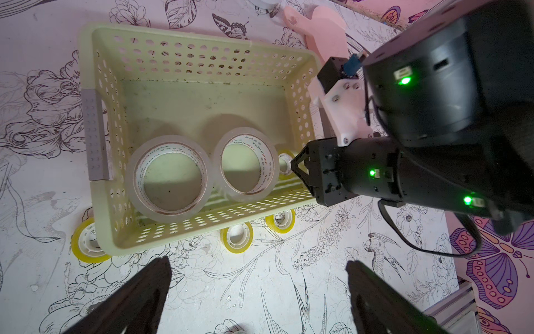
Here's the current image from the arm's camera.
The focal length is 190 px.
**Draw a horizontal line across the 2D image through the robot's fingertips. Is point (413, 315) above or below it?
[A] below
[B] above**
A

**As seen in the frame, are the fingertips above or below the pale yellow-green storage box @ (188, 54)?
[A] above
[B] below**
B

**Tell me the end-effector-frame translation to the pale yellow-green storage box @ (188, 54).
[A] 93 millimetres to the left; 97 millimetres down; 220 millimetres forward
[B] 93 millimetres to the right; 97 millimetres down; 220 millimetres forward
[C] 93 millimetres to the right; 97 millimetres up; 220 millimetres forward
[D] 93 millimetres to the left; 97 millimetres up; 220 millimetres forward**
D

